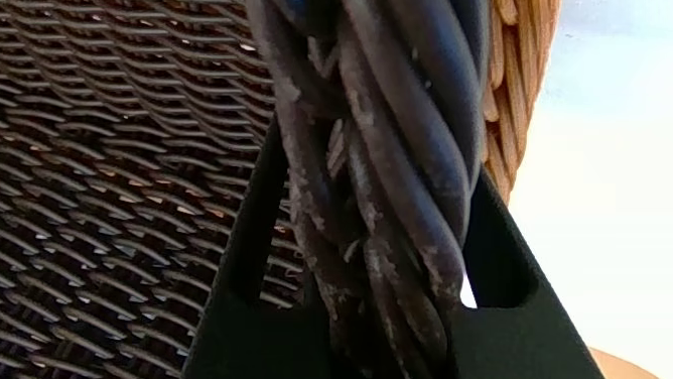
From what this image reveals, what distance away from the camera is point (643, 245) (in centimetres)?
40.2

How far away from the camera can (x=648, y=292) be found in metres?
0.419

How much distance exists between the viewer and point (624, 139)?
36.6 centimetres

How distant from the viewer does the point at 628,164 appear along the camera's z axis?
1.232 ft

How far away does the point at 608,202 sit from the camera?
391 mm

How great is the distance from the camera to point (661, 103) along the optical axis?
0.349 metres

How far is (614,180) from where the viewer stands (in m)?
0.382
